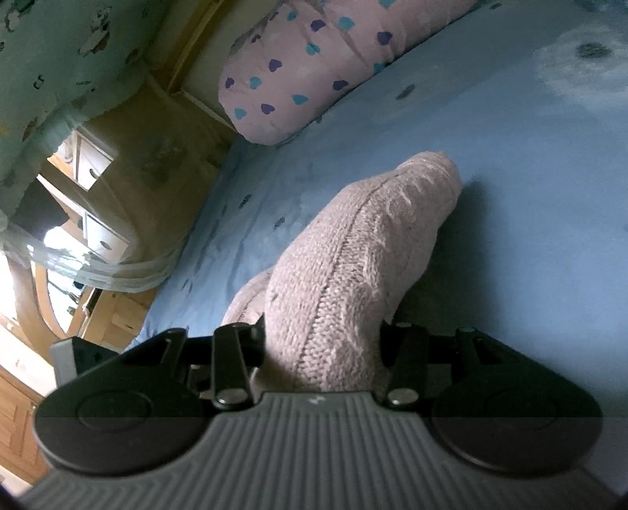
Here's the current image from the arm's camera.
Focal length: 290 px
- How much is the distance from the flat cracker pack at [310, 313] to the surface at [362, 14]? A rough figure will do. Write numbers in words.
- No flat cracker pack in view
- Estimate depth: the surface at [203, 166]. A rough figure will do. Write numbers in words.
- One thousand three hundred ninety millimetres
